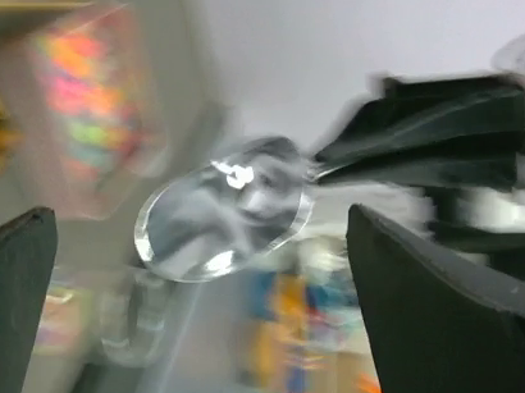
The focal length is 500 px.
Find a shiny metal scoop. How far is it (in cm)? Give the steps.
Position in the image: (231, 211)
Edges: (202, 167), (251, 262)
Size in the image = sqrt((251 - 202)^2 + (262 - 167)^2) = 107 px
Physical size: about 5.4 cm
Distance = focal length * physical size / size in the image = 500 * 5.4 / 107 = 25.2 cm
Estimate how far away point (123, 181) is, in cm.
52.9
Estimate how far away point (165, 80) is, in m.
0.70
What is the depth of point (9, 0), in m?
0.40
